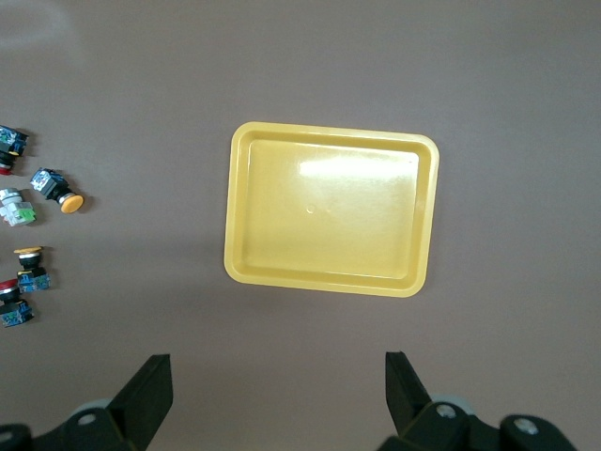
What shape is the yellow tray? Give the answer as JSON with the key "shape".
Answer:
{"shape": "rectangle with rounded corners"}
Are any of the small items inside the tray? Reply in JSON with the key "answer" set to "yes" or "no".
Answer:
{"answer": "no"}
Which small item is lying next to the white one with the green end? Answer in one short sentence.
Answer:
A small black and blue item with an orange end is next to it.
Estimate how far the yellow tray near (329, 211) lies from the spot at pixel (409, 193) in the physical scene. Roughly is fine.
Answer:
approx. 0.14 m
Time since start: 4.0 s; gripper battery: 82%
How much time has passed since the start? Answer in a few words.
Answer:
4.0 s
